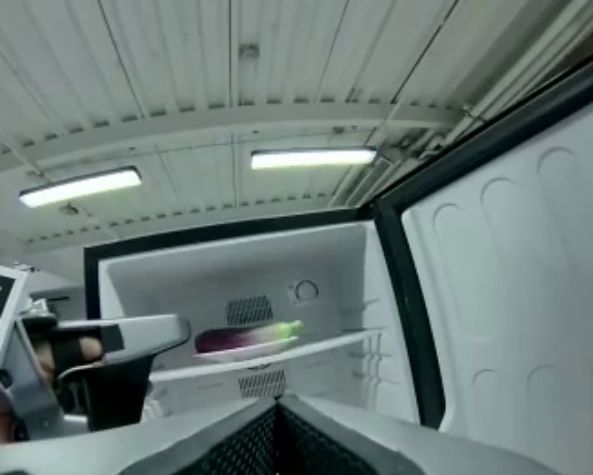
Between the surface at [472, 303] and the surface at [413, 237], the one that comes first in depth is the surface at [472, 303].
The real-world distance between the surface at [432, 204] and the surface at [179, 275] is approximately 35.7 cm.
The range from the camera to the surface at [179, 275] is 39.9 cm.
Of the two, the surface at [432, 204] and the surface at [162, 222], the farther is the surface at [162, 222].
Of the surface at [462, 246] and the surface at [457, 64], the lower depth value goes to the surface at [462, 246].
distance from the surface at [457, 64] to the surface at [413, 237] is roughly 274.5 cm
